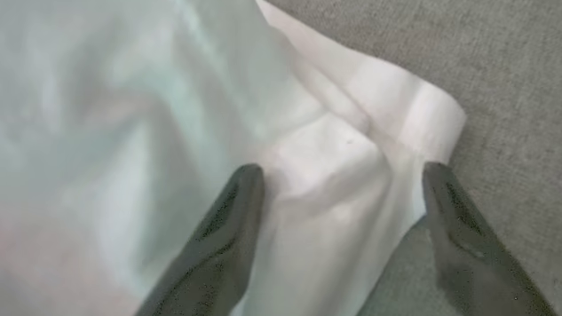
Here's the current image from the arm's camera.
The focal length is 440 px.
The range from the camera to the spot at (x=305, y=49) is 12 centimeters.
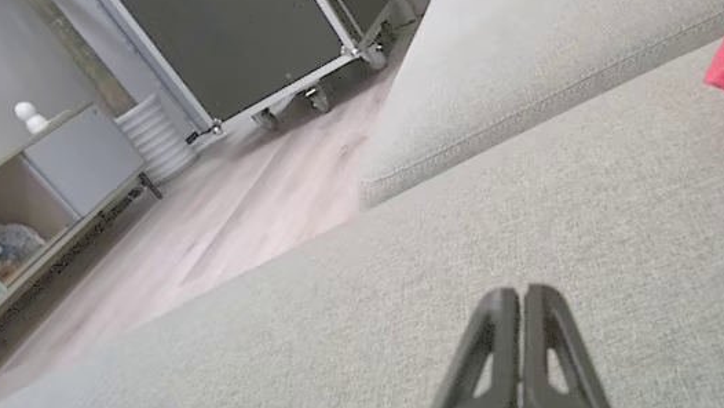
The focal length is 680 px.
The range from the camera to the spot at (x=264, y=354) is 37 centimeters.
